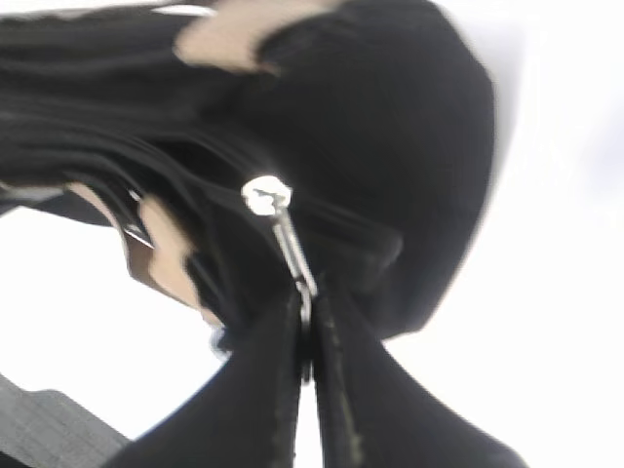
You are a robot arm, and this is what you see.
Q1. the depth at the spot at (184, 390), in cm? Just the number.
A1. 38.9

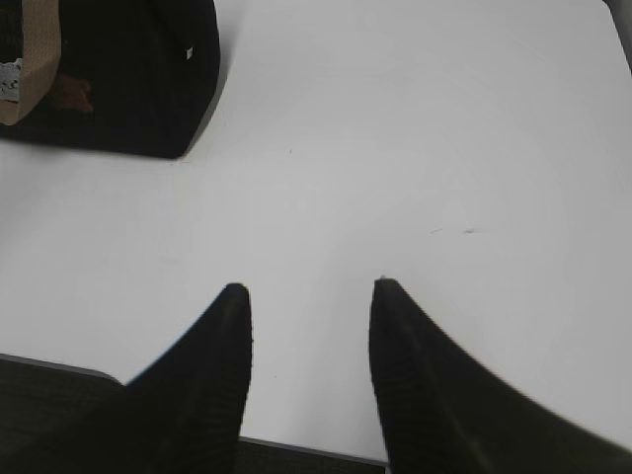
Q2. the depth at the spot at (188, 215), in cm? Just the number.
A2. 38.3

